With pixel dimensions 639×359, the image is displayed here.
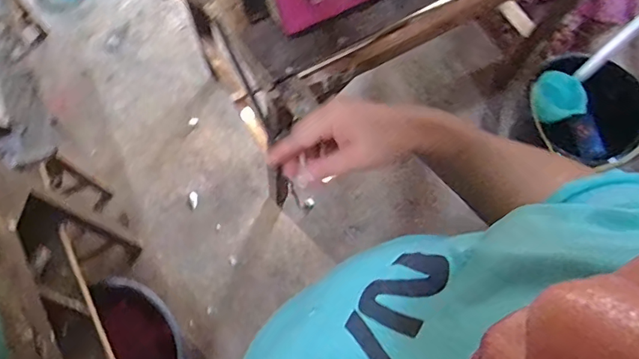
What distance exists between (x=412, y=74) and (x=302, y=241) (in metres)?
0.614

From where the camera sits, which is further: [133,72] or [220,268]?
[133,72]

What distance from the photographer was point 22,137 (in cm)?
98.9

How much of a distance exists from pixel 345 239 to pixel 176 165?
57.2 cm

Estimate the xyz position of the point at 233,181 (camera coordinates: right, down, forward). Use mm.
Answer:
(-264, 6, 1449)

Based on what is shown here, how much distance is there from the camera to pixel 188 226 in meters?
1.424

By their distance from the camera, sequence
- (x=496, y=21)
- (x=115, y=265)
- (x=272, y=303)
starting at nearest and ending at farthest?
(x=115, y=265), (x=272, y=303), (x=496, y=21)

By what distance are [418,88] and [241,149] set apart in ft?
1.932

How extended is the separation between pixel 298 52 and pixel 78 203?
868 mm

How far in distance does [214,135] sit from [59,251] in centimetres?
67.0

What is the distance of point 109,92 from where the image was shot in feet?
5.066

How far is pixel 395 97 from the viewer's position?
1525 millimetres

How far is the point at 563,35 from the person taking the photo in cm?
154.2

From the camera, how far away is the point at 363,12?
2.596 feet

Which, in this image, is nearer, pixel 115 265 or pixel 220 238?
pixel 115 265

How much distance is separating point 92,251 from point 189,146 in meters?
0.455

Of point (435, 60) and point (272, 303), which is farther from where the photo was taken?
point (435, 60)

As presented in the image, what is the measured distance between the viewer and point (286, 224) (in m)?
1.424

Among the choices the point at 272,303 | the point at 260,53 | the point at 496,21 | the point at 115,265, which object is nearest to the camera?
the point at 260,53

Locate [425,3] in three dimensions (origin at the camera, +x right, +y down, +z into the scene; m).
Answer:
(0.179, -0.299, 0.824)

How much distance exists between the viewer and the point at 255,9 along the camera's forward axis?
754 mm

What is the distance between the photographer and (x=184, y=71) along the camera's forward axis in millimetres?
1536

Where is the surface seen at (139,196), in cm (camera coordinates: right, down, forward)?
(-55.5, 5.1, 144.3)
